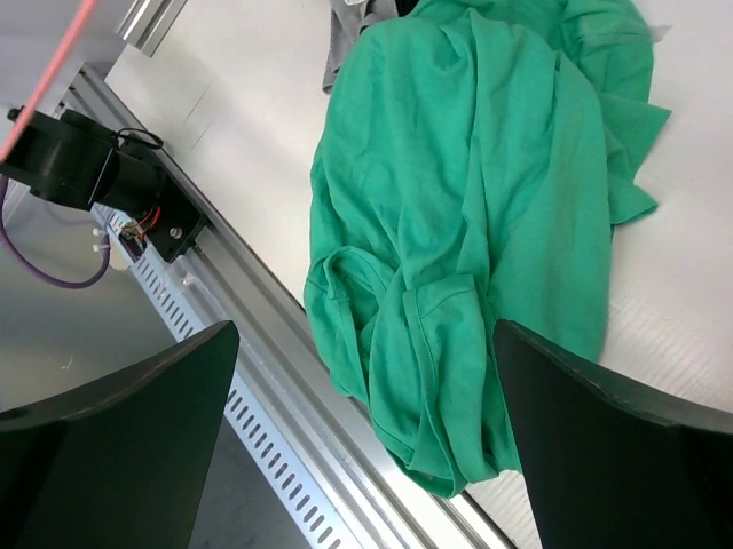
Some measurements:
- Give the depth of pixel (267, 106) relative to the camera.
- approximately 18.9 in
- Pixel (598, 528) to pixel (120, 165), how far?
- approximately 19.8 in
- Depth comparison between pixel (598, 528) and pixel (120, 165): which is farther?
- pixel (120, 165)
- Which of pixel (446, 386) or pixel (321, 522) is the shorter distance from the camera?
- pixel (446, 386)
- whats closer to the camera pixel (565, 70) or pixel (25, 257)
- pixel (565, 70)
